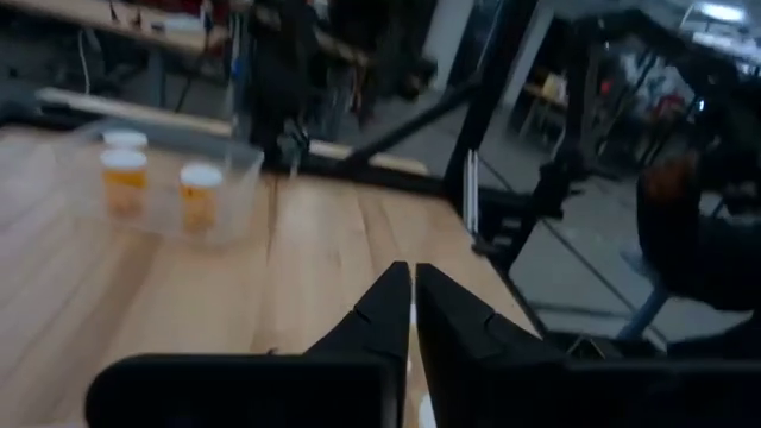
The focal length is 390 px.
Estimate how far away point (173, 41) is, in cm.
185.5
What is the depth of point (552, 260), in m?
2.708
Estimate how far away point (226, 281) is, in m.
0.419
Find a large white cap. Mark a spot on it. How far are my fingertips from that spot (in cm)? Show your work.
Where the fingertips would meet: at (419, 285), depth ≈ 11.0 cm
Large white cap: at (199, 174), depth ≈ 45.3 cm
Forward = object depth − fingertip depth = 45.3 − 11.0 = 34.3 cm
Right of the fingertips ≈ -22.8 cm
Down from the fingertips ≈ -7.1 cm
Total distance = √(forward² + right² + down²) = √(34.3² + (-22.8)² + (-7.1)²) = 41.8 cm
